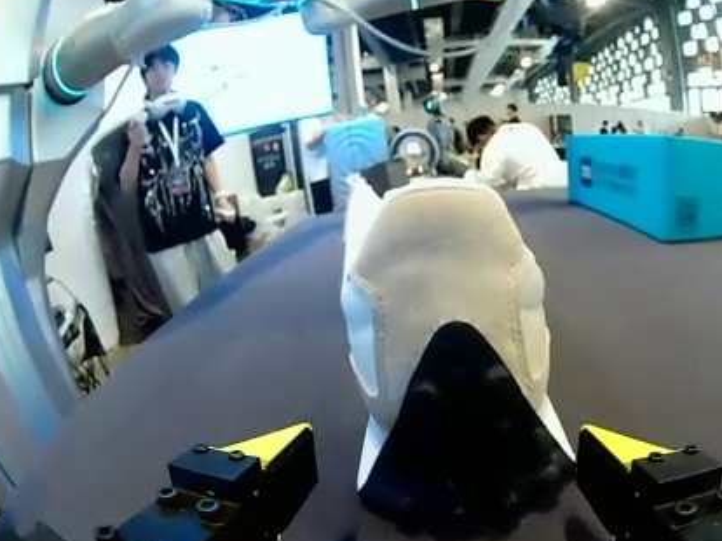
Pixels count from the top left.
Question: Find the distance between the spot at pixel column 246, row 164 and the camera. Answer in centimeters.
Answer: 482

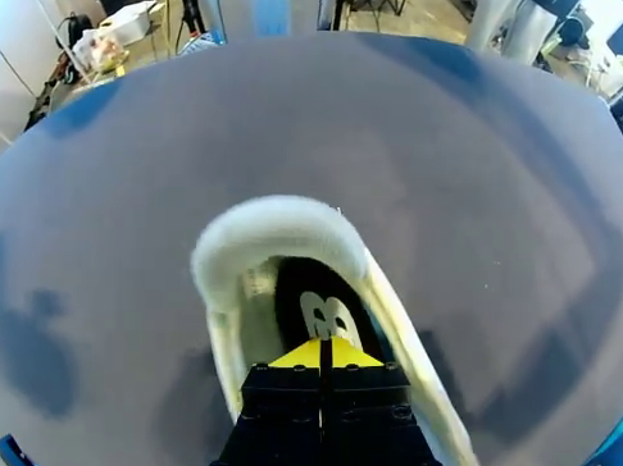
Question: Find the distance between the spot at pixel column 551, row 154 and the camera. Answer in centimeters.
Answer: 22

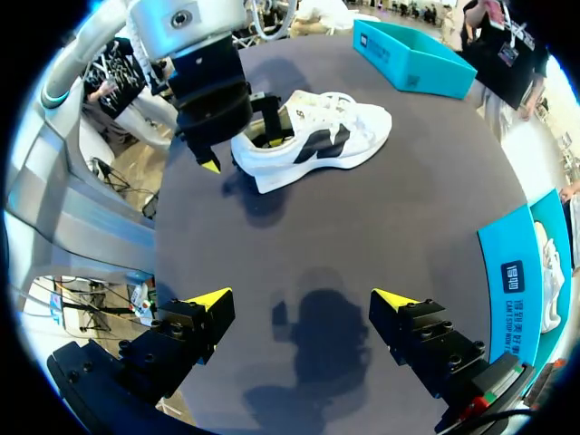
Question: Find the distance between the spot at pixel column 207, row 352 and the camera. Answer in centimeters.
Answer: 7

